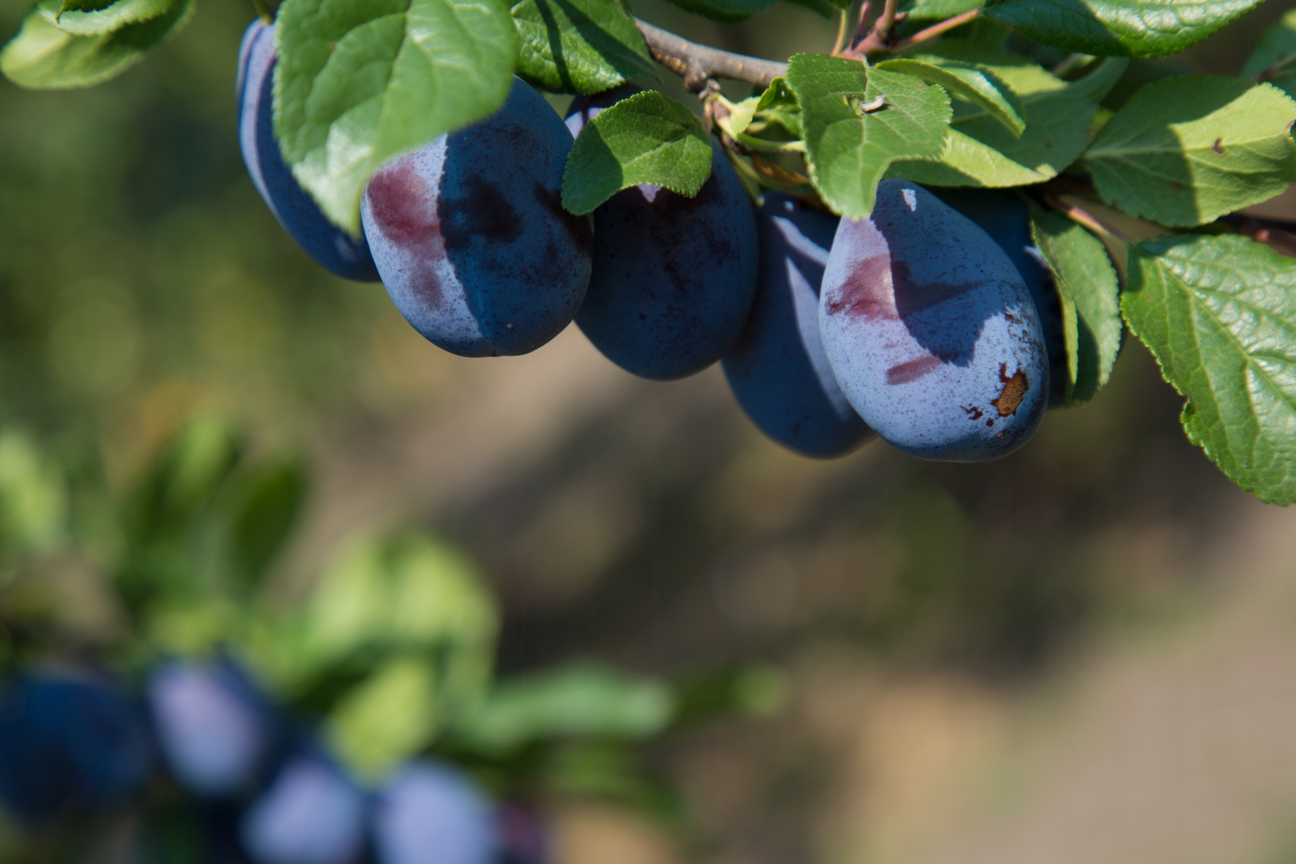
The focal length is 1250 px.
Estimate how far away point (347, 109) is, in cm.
15.3
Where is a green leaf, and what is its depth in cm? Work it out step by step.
Location: (995, 142)
Edge pixels: (889, 175), (1128, 61)
Size in the image = √((1128 - 889)² + (175 - 61)²) = 265 px
True size ≈ 4.2 cm
Distance = focal length × true size / size in the image = 1250 × 4.2 / 265 = 19.8 cm
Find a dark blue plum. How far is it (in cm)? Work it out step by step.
Location: (667, 268)
Edge pixels: (634, 87), (676, 377)
Size in the image = √((676 - 634)² + (377 - 87)²) = 293 px
True size ≈ 4.7 cm
Distance = focal length × true size / size in the image = 1250 × 4.7 / 293 = 20.1 cm
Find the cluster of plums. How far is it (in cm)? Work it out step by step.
Location: (705, 281)
Edge pixels: (252, 171), (1062, 366)
Size in the image = √((1062 - 252)² + (366 - 171)²) = 833 px
True size ≈ 12.9 cm
Distance = focal length × true size / size in the image = 1250 × 12.9 / 833 = 19.4 cm
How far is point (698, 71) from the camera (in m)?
0.200
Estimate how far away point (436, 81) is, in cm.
15.4
